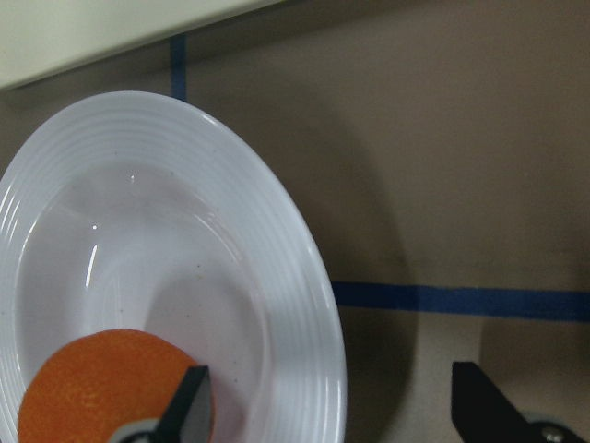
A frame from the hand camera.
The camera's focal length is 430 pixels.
**Figure out the depth difference between pixel (x=215, y=302) and the closer pixel (x=459, y=49)
Answer in cm. Reply in plain English.**
It's 4.6 centimetres farther away.

**Determine whether pixel (x=295, y=98) is positioned farther from the camera than pixel (x=532, y=83). Answer yes or no.**
yes

**How far is pixel (x=340, y=180) from me, looking through this camera (cm)? Reply in plain English.**
Somewhere near 17.4 centimetres.

**Between pixel (x=536, y=271) and pixel (x=114, y=354), which is nearer the lens? Reply in plain English.**
That's pixel (x=536, y=271).

**Straight-line distance, pixel (x=532, y=83) to pixel (x=536, y=271) (cm)? Reply in plain English.**
Around 6.3 centimetres, point to point.

